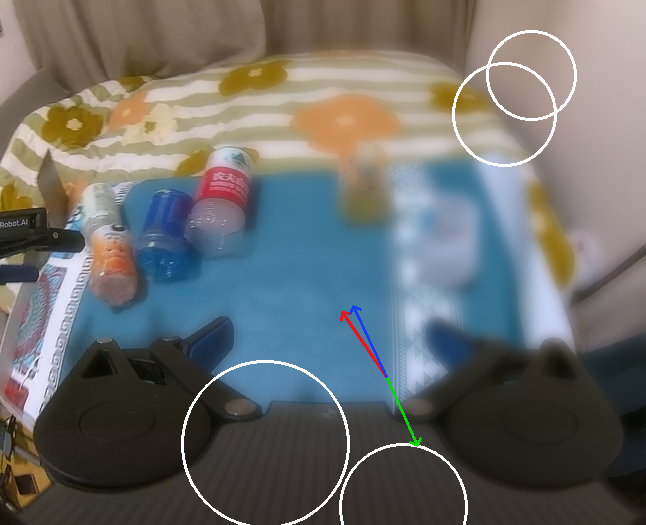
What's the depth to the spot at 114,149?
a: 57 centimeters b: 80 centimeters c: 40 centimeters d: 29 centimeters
b
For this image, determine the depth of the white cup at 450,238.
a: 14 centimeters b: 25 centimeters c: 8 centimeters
b
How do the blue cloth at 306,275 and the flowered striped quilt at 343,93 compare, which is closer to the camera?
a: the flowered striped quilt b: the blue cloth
b
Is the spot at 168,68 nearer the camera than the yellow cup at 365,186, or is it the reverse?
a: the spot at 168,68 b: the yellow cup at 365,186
b
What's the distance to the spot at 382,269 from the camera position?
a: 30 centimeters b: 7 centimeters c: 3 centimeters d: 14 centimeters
a
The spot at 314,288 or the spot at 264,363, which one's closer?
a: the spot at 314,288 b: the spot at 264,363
b
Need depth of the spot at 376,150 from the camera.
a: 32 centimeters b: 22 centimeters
a
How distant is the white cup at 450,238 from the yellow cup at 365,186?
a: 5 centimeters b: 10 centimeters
b
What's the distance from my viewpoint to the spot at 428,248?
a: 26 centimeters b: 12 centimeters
a
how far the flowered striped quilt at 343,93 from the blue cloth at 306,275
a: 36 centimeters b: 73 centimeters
b
